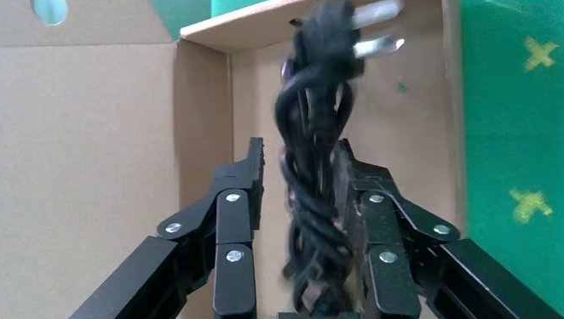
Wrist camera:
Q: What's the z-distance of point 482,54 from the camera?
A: 23.1 cm.
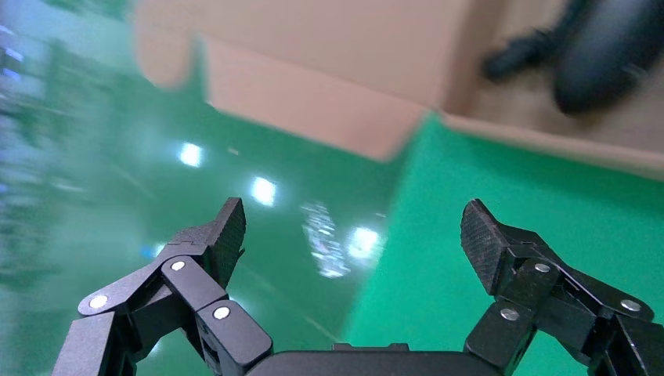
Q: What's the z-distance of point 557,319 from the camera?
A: 10.3 cm.
